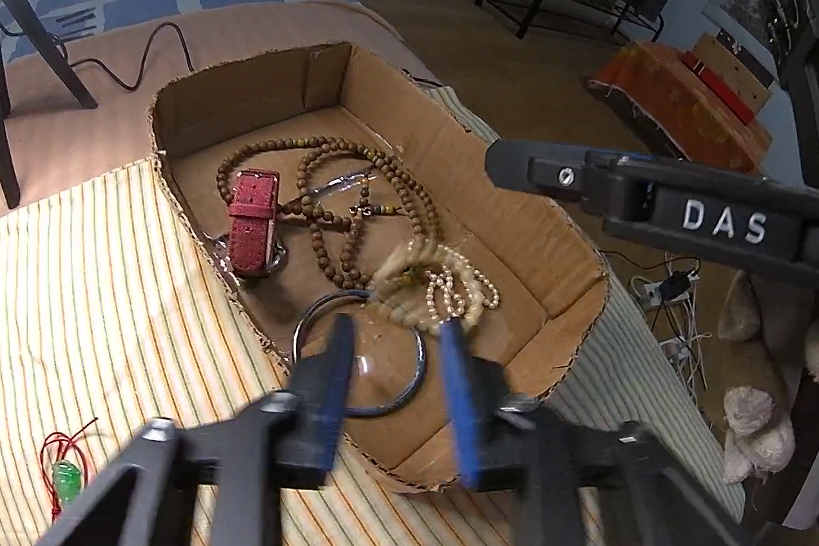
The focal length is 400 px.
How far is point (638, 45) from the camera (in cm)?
117.0
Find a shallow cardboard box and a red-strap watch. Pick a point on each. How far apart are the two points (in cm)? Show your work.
Shallow cardboard box: at (529, 233), depth ≈ 24.5 cm
Red-strap watch: at (252, 226), depth ≈ 17.6 cm
Gap in the image plane ≈ 15.2 cm
Depth gap = 24.5 - 17.6 = 6.9 cm
Distance = √(gap in the image plane² + depth gap²) = √(15.2² + 6.9²) = 16.7 cm
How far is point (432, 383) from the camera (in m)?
0.202
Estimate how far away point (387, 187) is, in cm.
28.3
